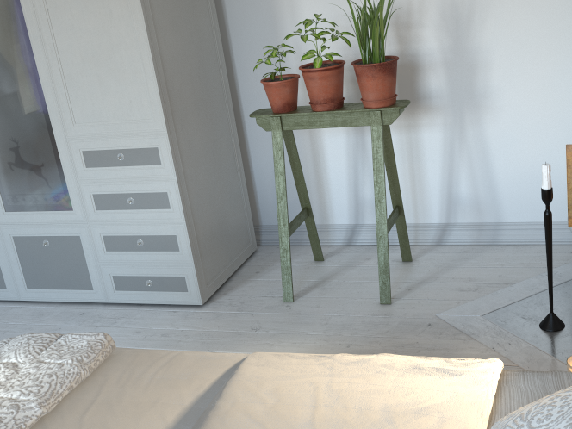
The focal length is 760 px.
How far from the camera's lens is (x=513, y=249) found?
3.39 metres

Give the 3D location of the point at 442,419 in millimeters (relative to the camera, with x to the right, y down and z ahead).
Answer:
(280, 368, 1356)

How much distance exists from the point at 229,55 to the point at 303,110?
2.42ft

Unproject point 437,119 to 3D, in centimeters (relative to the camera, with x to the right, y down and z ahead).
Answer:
(68, -43, 341)

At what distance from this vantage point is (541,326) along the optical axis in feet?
8.86

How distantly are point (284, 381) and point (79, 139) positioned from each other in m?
1.97

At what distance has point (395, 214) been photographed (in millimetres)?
3236

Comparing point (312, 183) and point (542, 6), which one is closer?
point (542, 6)

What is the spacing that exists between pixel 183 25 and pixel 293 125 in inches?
24.6

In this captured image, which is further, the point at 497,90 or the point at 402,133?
the point at 402,133

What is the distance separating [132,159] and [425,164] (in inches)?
51.8

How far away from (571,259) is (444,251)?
1.87ft

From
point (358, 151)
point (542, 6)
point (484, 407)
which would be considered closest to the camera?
point (484, 407)

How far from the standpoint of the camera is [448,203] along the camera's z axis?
3540 millimetres

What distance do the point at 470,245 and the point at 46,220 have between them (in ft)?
6.29

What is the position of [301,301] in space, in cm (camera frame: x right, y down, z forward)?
(7, 37, 322)

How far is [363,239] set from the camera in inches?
146

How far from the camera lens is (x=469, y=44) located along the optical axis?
3.24m

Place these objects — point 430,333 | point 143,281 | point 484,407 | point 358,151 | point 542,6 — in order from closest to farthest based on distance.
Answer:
point 484,407
point 430,333
point 542,6
point 143,281
point 358,151

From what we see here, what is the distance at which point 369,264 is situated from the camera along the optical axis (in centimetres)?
348

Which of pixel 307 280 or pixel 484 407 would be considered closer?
pixel 484 407

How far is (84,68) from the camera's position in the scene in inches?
122

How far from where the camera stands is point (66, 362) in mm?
1749
